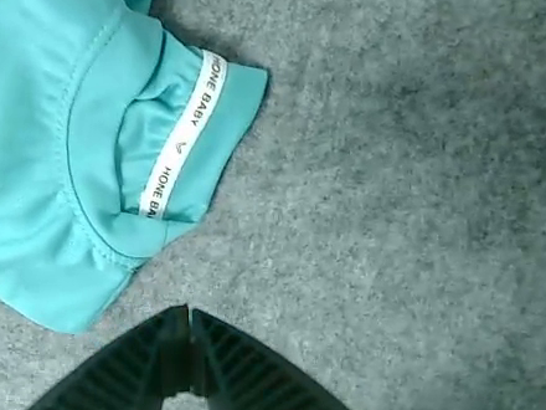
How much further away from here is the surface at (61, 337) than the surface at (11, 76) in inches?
Estimated 1.8 in.

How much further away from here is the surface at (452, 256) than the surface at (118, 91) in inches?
Estimated 1.3 in.

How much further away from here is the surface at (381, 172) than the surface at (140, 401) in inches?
Estimated 5.4 in.

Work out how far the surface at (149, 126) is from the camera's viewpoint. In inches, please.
8.4 in, roughly.

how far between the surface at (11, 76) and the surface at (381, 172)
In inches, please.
Just about 5.8 in.

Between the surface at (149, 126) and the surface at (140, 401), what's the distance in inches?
Just about 5.4 in.

